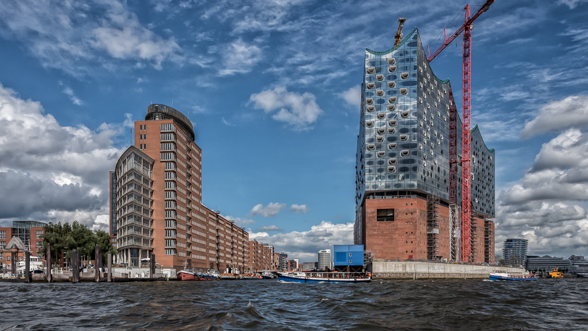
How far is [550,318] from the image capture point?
90.0ft

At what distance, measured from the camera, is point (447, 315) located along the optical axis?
89.0 feet

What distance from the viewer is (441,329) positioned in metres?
22.2

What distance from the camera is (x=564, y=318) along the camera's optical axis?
1108 inches

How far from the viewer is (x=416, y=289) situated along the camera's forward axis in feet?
203

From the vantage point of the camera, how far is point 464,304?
35.4 m

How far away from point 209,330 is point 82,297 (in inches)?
1085

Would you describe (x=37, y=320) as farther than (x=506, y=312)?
No

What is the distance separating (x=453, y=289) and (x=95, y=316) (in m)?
48.5

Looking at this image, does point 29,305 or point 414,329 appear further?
point 29,305

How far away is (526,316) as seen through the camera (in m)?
28.3

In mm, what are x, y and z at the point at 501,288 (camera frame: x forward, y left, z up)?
(71617, -33350, -19896)

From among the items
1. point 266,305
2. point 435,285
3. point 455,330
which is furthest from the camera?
point 435,285

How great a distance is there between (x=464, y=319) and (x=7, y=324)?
2497cm

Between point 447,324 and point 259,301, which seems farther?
point 259,301

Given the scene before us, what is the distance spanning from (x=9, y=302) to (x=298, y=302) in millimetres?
24693

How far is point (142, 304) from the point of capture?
3380 centimetres

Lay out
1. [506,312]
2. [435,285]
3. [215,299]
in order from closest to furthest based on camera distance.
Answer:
[506,312] < [215,299] < [435,285]

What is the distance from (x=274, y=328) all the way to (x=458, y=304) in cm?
1947

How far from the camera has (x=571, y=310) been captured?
111ft

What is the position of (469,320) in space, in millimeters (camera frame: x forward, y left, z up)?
(24914, -9855, -8760)

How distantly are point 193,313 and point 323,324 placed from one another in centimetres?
913

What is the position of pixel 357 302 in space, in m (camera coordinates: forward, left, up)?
(37.58, -5.39, -11.80)
